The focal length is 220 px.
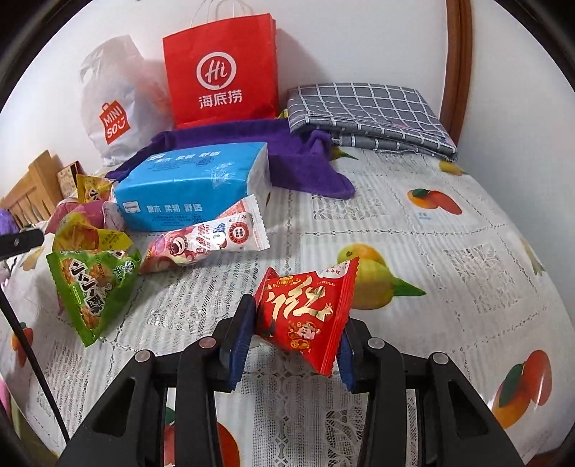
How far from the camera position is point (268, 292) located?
0.373ft

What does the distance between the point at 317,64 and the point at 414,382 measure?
0.587 metres

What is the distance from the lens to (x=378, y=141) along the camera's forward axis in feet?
1.095

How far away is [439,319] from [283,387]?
0.374 ft

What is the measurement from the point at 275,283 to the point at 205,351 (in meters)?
0.053

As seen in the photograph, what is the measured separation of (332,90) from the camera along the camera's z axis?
1.369 feet

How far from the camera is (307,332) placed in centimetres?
9.2

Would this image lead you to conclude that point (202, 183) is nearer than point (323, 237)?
Yes

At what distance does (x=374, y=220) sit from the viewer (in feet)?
0.679

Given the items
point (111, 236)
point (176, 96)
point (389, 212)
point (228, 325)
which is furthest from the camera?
point (176, 96)

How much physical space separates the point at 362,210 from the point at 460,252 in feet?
0.364

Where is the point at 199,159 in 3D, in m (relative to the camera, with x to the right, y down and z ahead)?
(-0.086, -0.079, 0.183)

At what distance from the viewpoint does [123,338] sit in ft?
0.380

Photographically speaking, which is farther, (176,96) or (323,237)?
(176,96)

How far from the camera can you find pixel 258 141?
374mm

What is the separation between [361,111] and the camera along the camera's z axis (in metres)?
0.367

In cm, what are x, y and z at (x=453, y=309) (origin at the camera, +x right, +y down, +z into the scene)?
(12.1, 4.9, 12.8)
